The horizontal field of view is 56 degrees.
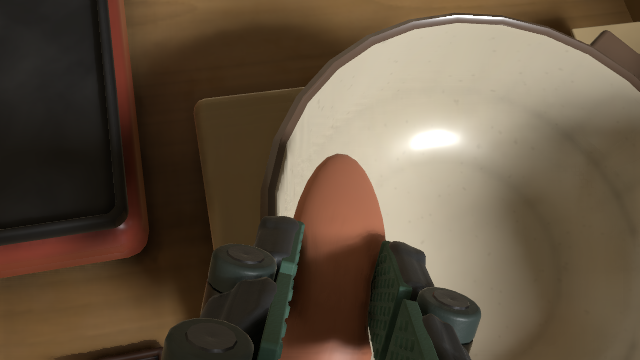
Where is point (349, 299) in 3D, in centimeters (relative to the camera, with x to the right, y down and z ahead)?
(0.9, 3.5, 17.7)

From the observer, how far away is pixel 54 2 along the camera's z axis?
0.38 metres

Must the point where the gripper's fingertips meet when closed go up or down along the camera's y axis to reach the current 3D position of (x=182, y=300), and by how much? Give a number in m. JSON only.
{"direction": "down", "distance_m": 0.045}

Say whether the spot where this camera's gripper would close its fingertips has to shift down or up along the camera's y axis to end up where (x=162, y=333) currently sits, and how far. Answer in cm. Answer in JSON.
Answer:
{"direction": "down", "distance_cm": 6.4}

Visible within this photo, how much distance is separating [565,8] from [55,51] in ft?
1.32

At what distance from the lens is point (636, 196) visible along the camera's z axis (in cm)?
30.9

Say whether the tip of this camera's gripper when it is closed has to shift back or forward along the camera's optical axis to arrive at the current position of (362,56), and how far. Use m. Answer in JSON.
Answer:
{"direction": "forward", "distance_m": 0.112}

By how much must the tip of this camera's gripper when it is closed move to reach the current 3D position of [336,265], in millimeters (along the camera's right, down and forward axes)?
(1, -7, 12)

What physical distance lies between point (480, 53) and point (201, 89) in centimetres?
21.7

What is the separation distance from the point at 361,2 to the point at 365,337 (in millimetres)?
367

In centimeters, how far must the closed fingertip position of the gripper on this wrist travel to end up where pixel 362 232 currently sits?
2.8

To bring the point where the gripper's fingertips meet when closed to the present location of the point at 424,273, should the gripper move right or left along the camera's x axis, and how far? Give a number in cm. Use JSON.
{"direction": "right", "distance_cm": 2.4}

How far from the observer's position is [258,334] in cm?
12.6

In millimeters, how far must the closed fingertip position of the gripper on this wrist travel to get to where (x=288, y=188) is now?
113

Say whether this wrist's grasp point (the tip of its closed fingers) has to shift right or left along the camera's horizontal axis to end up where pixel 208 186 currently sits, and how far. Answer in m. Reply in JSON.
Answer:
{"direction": "left", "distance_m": 0.070}

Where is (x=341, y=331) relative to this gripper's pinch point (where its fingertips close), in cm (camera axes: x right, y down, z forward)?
(0.2, 1.1, 0.7)

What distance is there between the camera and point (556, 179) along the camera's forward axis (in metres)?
0.33

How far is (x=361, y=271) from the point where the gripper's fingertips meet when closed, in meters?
0.02

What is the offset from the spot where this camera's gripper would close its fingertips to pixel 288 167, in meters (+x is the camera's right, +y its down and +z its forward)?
(-0.018, -0.038, 0.100)

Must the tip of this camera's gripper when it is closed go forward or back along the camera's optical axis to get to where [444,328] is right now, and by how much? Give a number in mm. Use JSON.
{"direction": "back", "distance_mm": 29}
